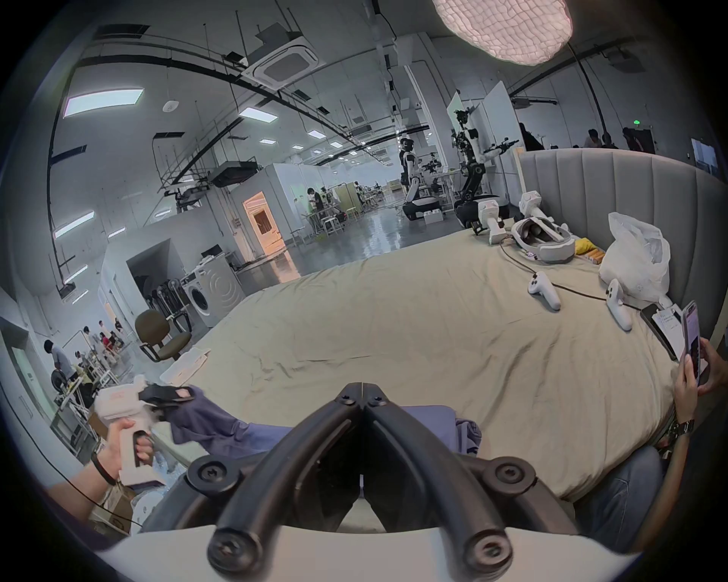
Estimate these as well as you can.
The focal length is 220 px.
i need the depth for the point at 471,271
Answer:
0.67 m
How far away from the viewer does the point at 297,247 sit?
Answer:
6.14 m
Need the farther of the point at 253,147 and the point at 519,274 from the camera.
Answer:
the point at 253,147
